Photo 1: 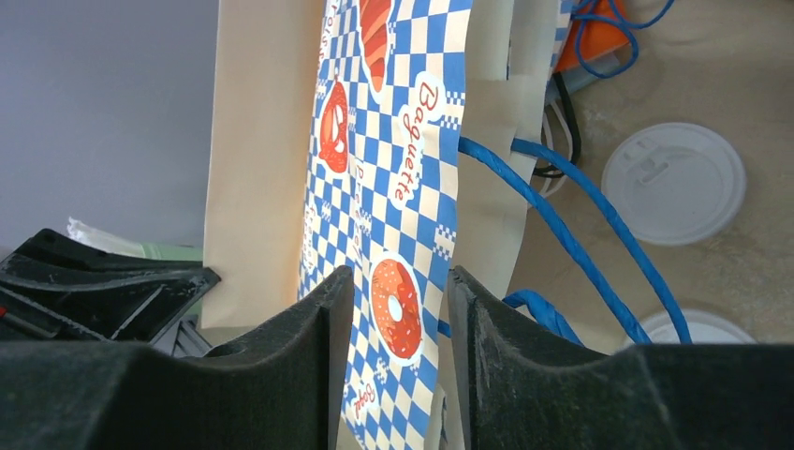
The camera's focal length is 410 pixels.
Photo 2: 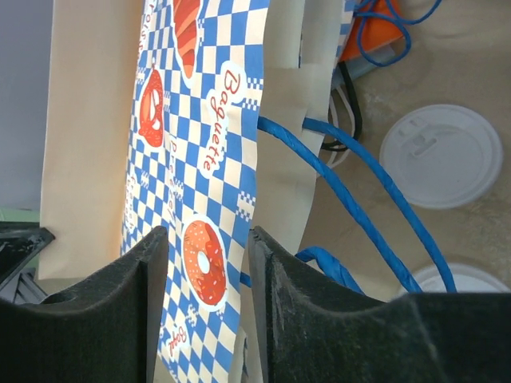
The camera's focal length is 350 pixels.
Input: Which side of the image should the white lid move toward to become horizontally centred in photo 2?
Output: left
